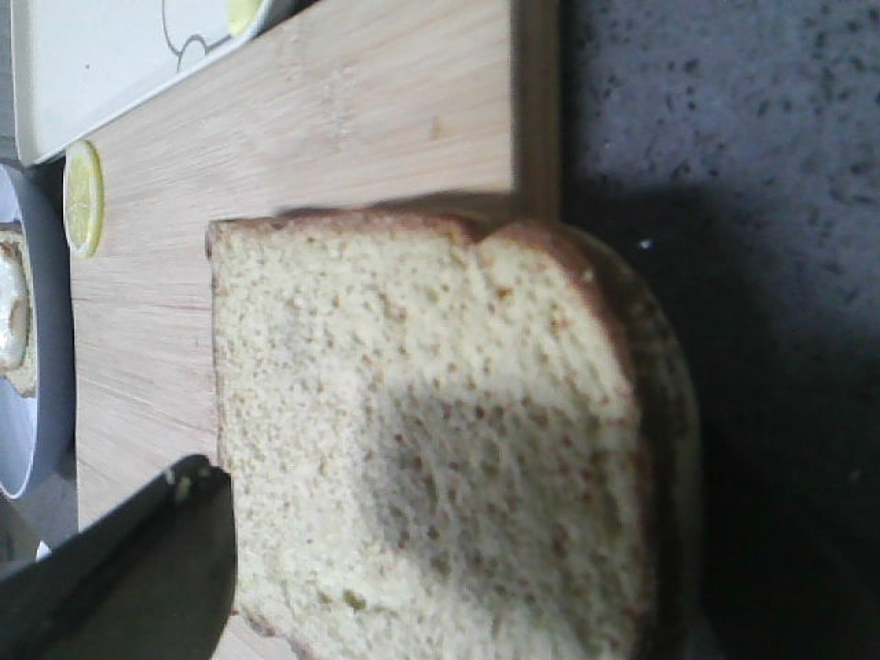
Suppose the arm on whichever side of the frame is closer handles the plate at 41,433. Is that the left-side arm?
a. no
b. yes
b
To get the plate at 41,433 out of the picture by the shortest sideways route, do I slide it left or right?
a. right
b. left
b
